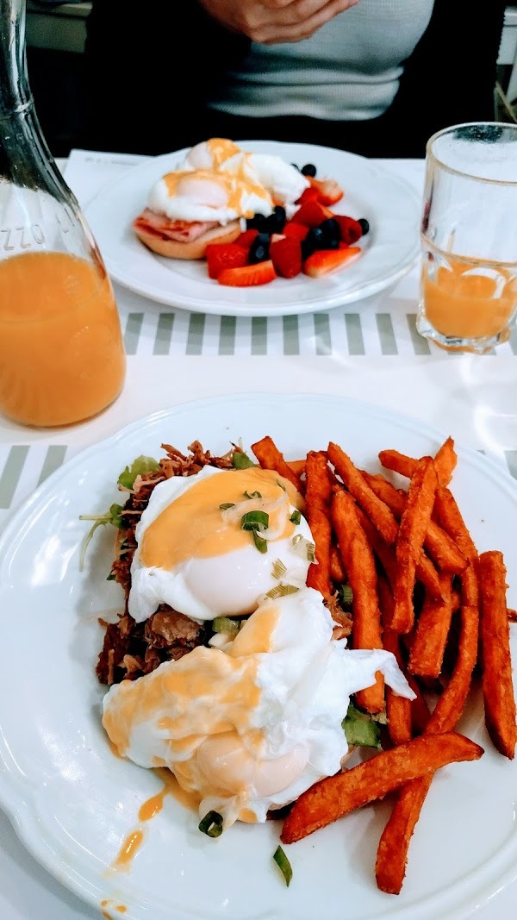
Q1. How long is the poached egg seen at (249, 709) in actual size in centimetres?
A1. About 10.6 centimetres

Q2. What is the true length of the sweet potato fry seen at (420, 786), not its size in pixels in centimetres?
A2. About 10.7 centimetres

